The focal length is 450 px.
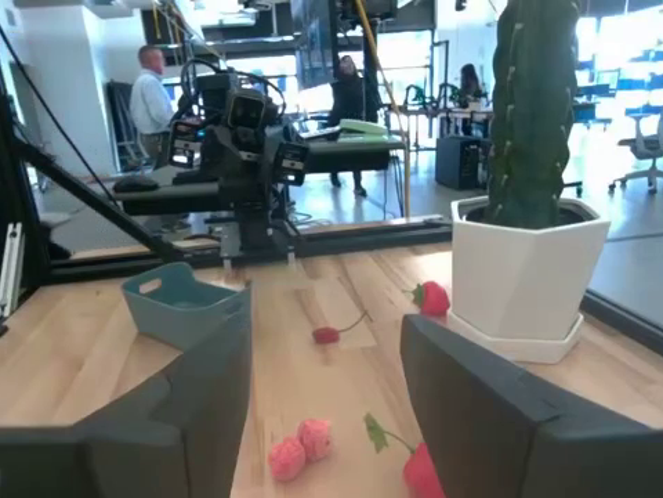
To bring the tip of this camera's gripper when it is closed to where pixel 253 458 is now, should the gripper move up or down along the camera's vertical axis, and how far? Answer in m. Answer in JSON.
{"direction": "down", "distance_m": 0.140}

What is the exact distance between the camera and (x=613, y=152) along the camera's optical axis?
4.390 meters

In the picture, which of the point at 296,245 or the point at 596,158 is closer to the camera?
the point at 296,245

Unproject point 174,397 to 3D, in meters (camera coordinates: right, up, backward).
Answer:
(-0.023, -0.022, -0.063)

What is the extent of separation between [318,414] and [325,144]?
82.1 cm

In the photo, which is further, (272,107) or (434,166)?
(434,166)

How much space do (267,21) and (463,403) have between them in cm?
415.1

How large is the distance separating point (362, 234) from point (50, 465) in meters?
0.802

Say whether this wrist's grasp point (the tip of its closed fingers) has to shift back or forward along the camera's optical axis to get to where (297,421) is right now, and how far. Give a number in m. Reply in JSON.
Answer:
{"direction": "forward", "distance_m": 0.264}

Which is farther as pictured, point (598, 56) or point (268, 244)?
point (598, 56)

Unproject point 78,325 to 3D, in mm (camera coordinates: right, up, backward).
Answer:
(-328, -99, -550)

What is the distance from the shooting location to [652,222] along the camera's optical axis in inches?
132.58

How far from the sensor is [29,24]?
408.6 cm

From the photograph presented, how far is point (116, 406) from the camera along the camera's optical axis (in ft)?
0.199

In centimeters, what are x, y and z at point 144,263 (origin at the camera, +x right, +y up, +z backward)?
(-31.2, -2.4, -72.2)

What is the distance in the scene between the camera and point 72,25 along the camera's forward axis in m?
4.143

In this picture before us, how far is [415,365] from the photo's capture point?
0.098 m

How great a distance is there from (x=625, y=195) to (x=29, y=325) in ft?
15.192

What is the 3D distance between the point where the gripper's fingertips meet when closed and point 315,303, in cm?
48.5

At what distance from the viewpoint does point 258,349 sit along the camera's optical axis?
487 millimetres

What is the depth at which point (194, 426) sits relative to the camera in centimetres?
5.9

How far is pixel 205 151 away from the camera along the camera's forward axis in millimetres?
548

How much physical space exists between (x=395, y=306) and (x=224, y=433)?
1.676 feet

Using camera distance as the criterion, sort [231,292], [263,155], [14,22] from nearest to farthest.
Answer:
1. [231,292]
2. [263,155]
3. [14,22]

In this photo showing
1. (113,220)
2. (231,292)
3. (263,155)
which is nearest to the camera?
(231,292)

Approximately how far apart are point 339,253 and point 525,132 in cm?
41.5

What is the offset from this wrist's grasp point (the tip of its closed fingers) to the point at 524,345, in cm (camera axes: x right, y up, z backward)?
(18.1, -7.2, -33.3)
